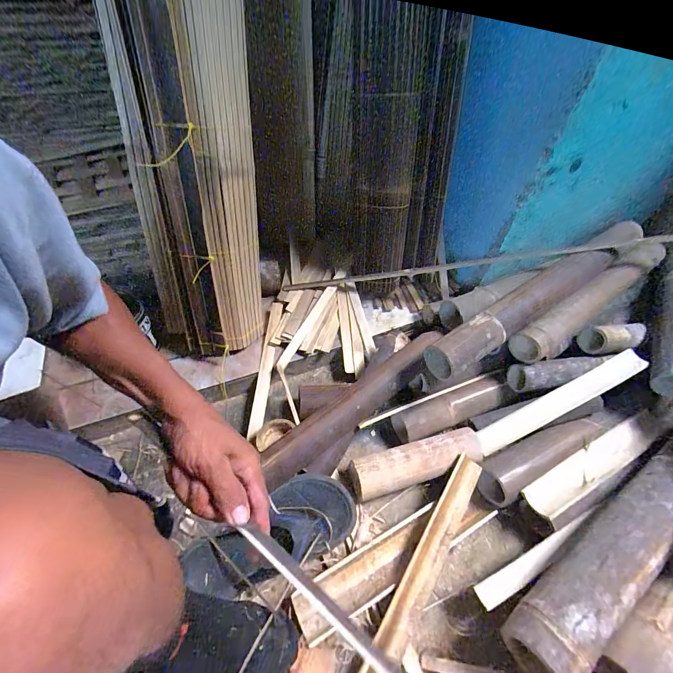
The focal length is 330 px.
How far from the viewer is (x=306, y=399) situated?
2.127 feet

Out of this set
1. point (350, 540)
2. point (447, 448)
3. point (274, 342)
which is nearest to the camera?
point (350, 540)

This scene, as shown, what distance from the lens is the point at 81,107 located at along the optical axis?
554mm

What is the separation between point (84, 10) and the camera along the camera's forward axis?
41.6 cm

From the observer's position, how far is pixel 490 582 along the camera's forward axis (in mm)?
484

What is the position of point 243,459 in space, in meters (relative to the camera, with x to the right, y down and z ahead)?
(-0.090, 0.119, 0.318)

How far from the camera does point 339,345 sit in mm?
753

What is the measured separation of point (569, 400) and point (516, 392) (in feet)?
0.290

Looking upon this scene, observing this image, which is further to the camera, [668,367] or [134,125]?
[668,367]

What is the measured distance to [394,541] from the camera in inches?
21.15

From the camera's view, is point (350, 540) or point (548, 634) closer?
point (548, 634)

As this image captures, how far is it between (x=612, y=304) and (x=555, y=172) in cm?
37.0

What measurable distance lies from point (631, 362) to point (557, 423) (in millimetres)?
181

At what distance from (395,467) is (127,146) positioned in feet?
2.222

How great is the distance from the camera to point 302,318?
0.743 m

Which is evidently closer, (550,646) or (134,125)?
(550,646)

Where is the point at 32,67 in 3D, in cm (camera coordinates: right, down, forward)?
(-48.5, -42.8, 52.2)

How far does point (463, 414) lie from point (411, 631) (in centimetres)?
36.2

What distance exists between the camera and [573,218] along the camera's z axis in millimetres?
720

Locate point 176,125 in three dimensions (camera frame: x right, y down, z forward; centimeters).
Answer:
(-20.6, -27.2, 42.2)

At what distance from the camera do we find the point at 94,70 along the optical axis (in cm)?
49.2

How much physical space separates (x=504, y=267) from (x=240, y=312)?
612mm

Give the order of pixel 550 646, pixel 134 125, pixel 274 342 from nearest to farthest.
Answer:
1. pixel 550 646
2. pixel 134 125
3. pixel 274 342
